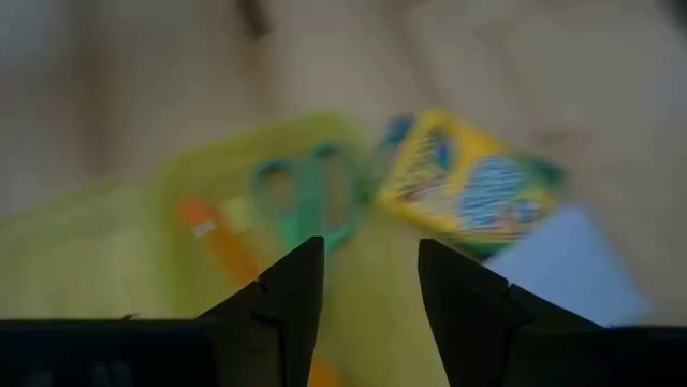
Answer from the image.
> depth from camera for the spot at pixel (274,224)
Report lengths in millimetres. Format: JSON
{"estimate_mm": 234}
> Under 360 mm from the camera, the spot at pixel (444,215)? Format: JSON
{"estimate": true}
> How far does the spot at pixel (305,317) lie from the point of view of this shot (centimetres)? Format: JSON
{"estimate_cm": 8}
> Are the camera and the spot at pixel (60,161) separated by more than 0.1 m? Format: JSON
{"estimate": true}
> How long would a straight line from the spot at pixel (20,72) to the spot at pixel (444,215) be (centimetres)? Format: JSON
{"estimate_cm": 36}
